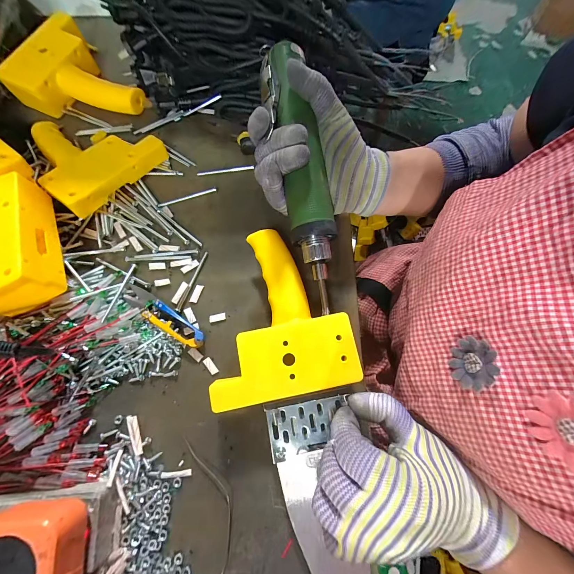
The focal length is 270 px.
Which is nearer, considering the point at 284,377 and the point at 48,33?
the point at 284,377

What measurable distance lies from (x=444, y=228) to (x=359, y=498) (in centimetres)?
21.7

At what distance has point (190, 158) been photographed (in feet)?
1.103

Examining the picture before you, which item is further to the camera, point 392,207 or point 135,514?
point 392,207

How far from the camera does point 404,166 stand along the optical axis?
0.865 ft

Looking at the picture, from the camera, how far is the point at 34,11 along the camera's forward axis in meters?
0.386

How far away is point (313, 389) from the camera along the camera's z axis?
219 millimetres

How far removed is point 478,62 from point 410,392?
2.066m

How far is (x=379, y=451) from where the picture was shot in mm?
176

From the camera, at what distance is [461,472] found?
19.5 cm

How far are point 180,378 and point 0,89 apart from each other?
0.440 meters

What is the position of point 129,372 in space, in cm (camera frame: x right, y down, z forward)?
(-15.3, 8.4, 25.9)

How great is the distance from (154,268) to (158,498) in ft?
0.707

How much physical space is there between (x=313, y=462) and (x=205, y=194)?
300 millimetres

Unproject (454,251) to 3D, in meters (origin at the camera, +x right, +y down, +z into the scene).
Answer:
(0.131, -0.028, 0.209)

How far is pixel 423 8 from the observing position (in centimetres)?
71.3

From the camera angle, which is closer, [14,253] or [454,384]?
[454,384]

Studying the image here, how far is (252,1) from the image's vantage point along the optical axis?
299 mm

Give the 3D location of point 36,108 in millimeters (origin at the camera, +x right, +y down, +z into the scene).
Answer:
(-327, -234, 347)

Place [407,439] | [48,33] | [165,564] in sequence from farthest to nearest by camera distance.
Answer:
[48,33], [165,564], [407,439]

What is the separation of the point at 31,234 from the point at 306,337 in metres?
0.265

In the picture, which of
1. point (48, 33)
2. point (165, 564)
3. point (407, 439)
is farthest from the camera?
point (48, 33)

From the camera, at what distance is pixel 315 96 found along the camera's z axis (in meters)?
0.230
